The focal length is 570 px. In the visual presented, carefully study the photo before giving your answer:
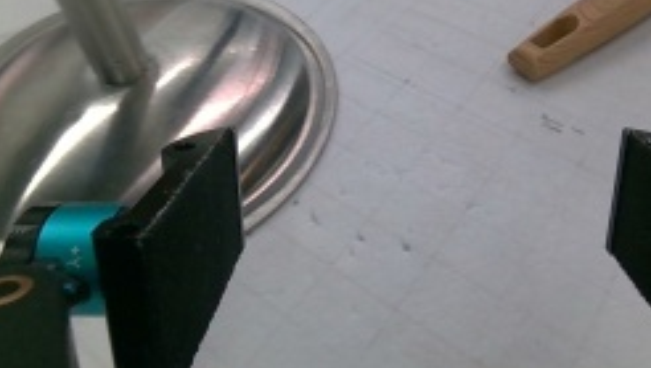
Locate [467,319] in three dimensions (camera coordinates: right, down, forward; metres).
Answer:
(0.040, 0.038, 0.163)

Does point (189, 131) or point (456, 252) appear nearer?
point (456, 252)

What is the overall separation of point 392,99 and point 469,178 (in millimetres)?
46

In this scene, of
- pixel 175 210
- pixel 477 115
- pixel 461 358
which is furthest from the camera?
pixel 477 115

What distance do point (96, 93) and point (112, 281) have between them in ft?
0.514

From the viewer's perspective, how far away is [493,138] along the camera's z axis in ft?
0.659

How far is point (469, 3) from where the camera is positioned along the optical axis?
24.8 centimetres

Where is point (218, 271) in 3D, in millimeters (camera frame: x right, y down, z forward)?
(-18, 14, 99)

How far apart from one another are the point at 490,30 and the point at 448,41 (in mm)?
20

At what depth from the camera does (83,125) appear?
205 mm

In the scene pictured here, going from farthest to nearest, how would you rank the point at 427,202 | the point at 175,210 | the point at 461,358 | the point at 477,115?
the point at 477,115 → the point at 427,202 → the point at 461,358 → the point at 175,210

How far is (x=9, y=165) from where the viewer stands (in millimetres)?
198

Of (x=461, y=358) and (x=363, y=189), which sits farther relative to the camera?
(x=363, y=189)

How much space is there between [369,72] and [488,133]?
0.177 ft

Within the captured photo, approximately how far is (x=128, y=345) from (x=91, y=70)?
17.1 cm

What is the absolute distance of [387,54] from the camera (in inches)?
9.11

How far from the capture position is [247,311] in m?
0.170

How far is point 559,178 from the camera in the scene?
0.189m

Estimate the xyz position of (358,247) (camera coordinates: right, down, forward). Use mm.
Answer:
(11, 19, 179)

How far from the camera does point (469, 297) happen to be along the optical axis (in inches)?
6.55

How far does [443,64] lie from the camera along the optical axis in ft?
0.741

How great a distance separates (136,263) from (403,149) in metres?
0.140

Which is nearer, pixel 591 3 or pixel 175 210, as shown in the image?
pixel 175 210
